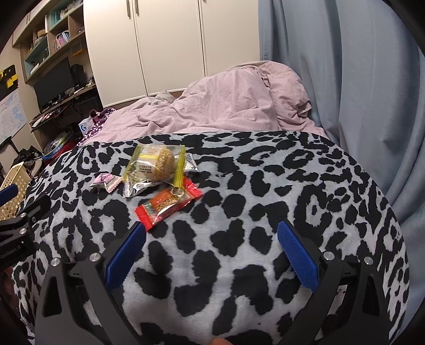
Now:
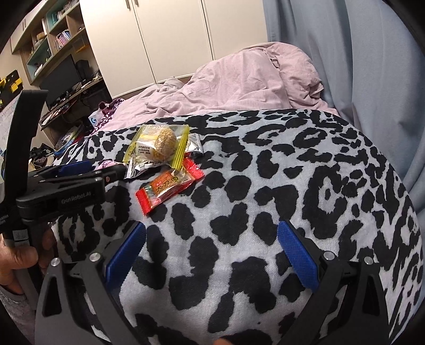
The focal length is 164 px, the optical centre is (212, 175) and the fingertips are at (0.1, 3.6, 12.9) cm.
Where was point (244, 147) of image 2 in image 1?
[239, 167]
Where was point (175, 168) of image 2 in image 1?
[175, 187]
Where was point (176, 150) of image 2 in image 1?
[176, 170]
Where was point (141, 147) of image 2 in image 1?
[143, 167]
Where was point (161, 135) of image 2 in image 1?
[161, 155]
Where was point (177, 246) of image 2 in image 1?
[180, 259]
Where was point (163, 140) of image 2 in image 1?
[164, 160]
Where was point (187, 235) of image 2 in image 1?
[189, 249]
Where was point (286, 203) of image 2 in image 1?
[278, 217]
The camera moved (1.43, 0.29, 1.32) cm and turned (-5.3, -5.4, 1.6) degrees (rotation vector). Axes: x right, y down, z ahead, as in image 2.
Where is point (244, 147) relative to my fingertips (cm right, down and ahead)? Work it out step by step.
Match in image 1: (239, 167)
Lens distortion: too large to triangulate
Estimated depth: about 17.8 cm
Right of the camera: about 3.6 cm
Down from the camera: about -3.2 cm
From the fingertips = (right, down, depth) - fingertips = (3.6, -3.2, 17.8) - (0.1, 3.6, 12.9) = (3.5, -6.8, 4.9) cm
If I closed now, would that point be between the fingertips? no
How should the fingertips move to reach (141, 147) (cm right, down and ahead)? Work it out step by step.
Match in image 1: (143, 167)
Lens distortion: small
Corrected for the turn = (143, 167) rotated by (5.3, 5.4, -1.6) degrees = (160, 154)
Shift in x = 160 - 141 = 19 px
Pixels from centre = 160 - 212 = -52 px
Depth = (focal length * move right - pixels from centre * move ahead) / shift = (164 * 1.43 - (-52) * 1.32) / 19 = (234.52 - (-68.64)) / 19 = 303.16 / 19 = 16.0 cm
Right of the camera: about -7.4 cm
Down from the camera: about -2.9 cm
From the fingertips = (right, down, depth) - fingertips = (-7.4, -2.9, 16.0) - (0.1, 3.6, 12.9) = (-7.5, -6.5, 3.1) cm
If I closed now, would that point be between the fingertips? no
